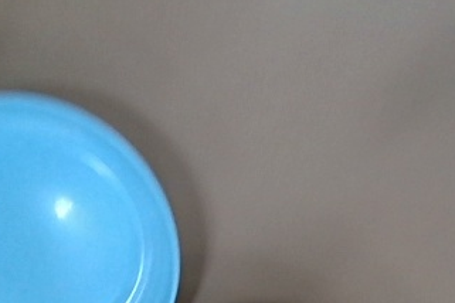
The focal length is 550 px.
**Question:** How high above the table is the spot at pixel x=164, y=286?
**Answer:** approx. 0.025 m

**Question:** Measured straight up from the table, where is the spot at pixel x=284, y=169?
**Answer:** approx. 0.000 m

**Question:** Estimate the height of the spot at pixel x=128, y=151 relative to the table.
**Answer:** approx. 0.015 m

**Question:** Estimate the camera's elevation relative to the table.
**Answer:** approx. 0.341 m

